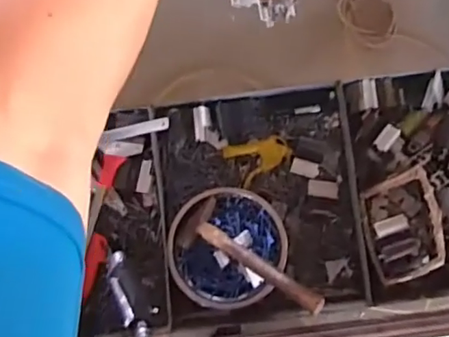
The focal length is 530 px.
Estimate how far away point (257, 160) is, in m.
0.972
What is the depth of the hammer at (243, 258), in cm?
84.7
